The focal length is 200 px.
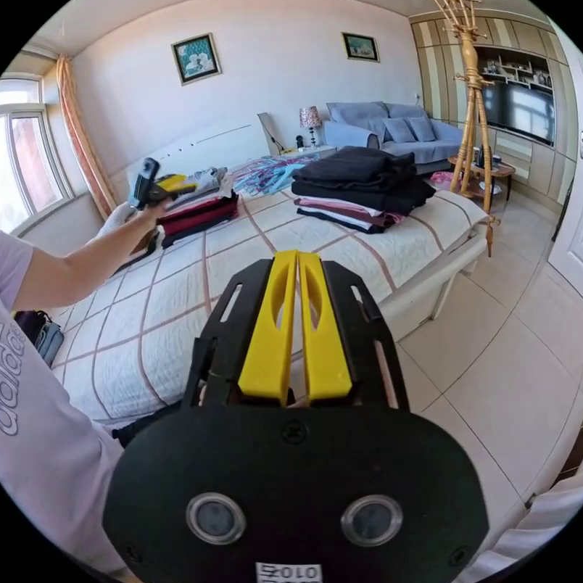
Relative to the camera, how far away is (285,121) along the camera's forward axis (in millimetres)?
1735

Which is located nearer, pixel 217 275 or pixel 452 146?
pixel 217 275

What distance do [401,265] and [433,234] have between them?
13.2cm

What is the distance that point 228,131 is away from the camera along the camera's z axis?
1616 mm

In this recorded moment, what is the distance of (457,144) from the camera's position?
1595 millimetres

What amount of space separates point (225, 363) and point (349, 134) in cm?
210.9

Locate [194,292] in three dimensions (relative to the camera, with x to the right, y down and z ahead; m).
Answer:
(-0.207, 0.004, 0.411)

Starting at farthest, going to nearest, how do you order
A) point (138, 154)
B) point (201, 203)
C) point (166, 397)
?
point (138, 154) > point (201, 203) > point (166, 397)

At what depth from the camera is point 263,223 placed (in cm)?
59.3

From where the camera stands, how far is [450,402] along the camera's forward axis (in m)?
0.554

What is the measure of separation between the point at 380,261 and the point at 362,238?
76mm

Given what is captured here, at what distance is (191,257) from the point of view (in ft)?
1.780

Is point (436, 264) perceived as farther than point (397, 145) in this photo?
No

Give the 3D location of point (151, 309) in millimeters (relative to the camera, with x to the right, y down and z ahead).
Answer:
(-326, 45, 412)

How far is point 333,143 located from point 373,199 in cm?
193.1

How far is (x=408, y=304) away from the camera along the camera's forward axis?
423mm

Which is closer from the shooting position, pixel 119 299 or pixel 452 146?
pixel 119 299

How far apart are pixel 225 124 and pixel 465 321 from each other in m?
2.496

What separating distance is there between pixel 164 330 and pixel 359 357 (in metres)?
0.404

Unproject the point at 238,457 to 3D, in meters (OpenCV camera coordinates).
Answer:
(-0.014, 0.042, 0.042)

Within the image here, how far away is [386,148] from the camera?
1.475m

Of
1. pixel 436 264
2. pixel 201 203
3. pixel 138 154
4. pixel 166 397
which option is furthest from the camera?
pixel 138 154

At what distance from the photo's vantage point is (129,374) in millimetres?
314
